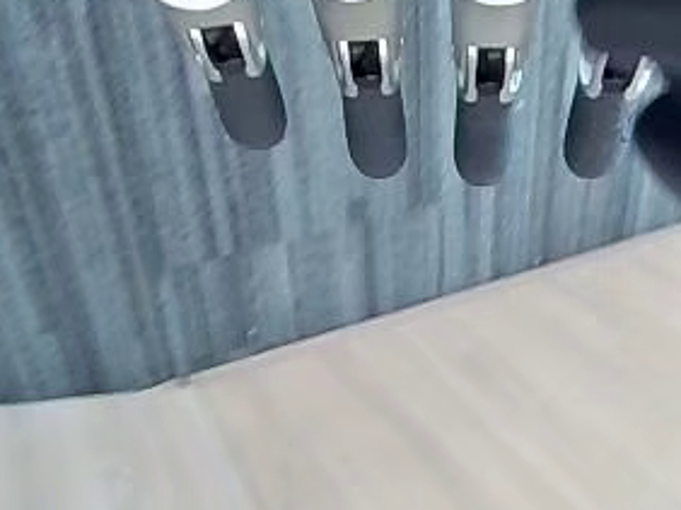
Query: farther from camera: the spot at (237, 47) than the spot at (534, 257)? (yes/no)
Result: no
Query: Hey, which is nearer the camera, the spot at (315, 175) or the spot at (339, 443)?
Result: The spot at (339, 443) is closer to the camera.
Query: What's the depth of the spot at (665, 496) in this frame?
Result: Somewhere near 52.1 cm.
Query: Depth to the spot at (13, 402), please.
Result: 69.6 cm.
Query: From the camera, how far is the spot at (563, 6)?
Result: The camera is 78.8 cm from the spot at (563, 6).
Query: If I drew a straight line from the spot at (237, 47) to the spot at (13, 402), how long would it be?
Result: It comes to 63.1 cm.
